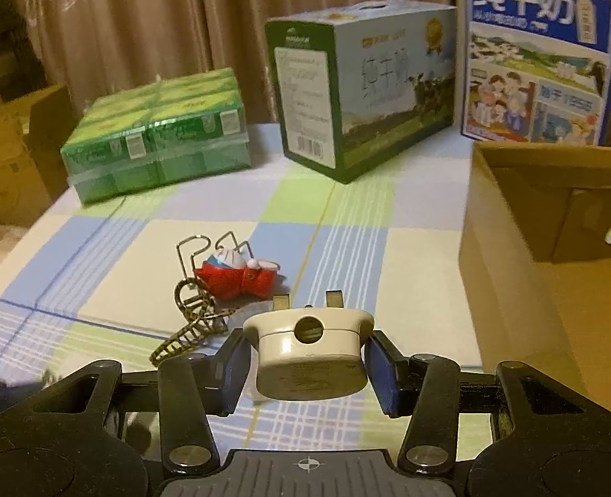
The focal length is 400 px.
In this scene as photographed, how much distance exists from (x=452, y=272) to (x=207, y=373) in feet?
1.036

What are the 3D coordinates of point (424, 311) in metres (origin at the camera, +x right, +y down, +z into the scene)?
(0.103, 0.054, 0.337)

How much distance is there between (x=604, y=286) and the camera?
318 millimetres

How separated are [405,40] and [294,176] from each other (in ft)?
0.775

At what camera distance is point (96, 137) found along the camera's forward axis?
1.602ft

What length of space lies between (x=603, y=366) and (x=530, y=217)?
0.149 metres

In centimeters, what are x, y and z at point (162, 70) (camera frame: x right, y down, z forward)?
(-58.5, -72.3, 146.2)

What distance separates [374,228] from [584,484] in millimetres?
396

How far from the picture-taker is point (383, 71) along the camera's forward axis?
1.516 ft

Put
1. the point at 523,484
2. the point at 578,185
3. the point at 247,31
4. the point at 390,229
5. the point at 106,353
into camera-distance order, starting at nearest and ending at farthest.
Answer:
the point at 523,484 < the point at 578,185 < the point at 106,353 < the point at 390,229 < the point at 247,31

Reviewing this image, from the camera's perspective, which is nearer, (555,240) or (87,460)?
(87,460)

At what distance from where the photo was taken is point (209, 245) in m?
0.436

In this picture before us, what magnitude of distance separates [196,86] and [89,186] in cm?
23.3

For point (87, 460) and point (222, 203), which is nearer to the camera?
point (87, 460)

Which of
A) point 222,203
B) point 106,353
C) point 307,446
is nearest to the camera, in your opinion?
point 307,446

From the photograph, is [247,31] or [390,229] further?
[247,31]

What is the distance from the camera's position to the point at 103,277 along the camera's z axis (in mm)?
412

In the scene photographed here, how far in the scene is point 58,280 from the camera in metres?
0.415

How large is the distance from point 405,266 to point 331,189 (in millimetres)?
164

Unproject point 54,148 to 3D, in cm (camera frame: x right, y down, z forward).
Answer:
(-77.5, -30.3, 104.8)

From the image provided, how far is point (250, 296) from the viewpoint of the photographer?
0.370m

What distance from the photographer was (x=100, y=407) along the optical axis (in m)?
0.068

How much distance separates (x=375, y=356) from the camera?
4.59 inches
